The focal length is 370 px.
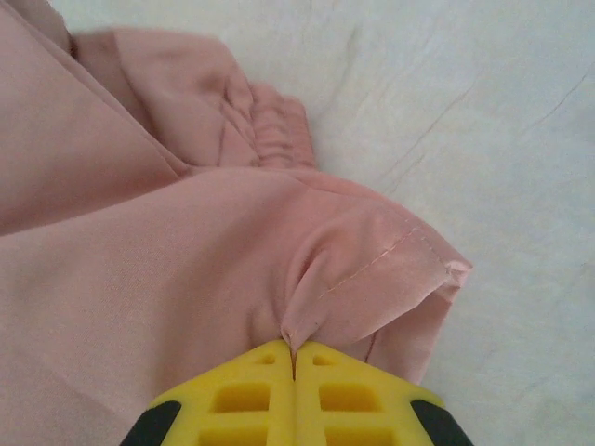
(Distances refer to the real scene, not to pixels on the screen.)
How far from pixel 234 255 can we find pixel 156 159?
0.042 m

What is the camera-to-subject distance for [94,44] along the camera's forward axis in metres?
0.146

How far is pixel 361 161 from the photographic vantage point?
0.554 feet

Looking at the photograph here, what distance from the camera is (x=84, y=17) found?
0.245 metres

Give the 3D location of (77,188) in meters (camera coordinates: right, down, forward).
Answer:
(-0.062, -0.010, 0.105)

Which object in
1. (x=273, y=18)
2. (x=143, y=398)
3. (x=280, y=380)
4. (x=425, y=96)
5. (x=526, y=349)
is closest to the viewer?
(x=280, y=380)

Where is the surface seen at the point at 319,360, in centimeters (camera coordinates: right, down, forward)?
(0.6, 3.0, 8.0)

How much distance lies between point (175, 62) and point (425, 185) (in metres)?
0.115

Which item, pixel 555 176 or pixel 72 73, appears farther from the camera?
pixel 555 176

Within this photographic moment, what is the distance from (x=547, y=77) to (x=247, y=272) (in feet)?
0.530

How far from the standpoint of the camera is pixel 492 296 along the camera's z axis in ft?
0.458

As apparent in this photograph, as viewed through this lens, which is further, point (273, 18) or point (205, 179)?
point (273, 18)

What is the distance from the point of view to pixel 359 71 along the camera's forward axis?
18.4 cm

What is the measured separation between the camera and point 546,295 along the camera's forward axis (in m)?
0.136

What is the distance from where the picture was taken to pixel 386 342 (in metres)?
0.107

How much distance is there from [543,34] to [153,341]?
20.7cm

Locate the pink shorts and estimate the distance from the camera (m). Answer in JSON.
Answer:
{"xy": [138, 280], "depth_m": 0.091}

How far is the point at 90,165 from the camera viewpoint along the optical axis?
0.105m
